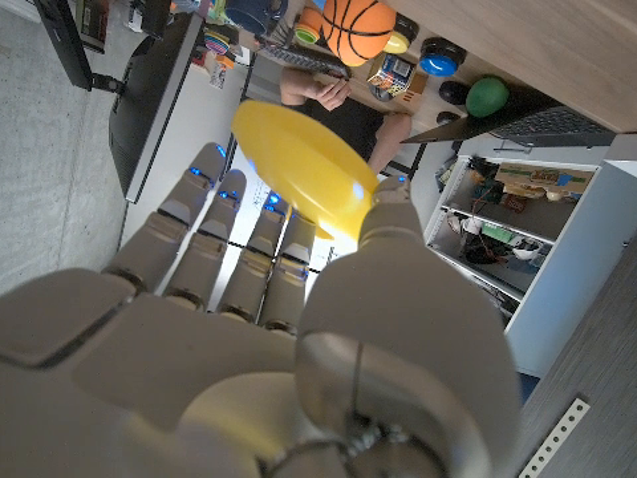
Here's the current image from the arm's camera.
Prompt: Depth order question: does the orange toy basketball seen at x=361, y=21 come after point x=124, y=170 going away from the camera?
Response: No.

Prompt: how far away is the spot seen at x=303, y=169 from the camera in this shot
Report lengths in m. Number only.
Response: 0.129

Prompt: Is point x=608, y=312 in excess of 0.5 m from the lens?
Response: Yes.

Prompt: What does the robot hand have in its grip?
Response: A smooth, rounded yellow object

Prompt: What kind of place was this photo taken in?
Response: An office or lab workspace

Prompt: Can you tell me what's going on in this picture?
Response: A grey robotic hand with blue lights on its fingers holds up a yellow object, with a person's arms, a cluttered desk, monitors and an open cabinet behind it.

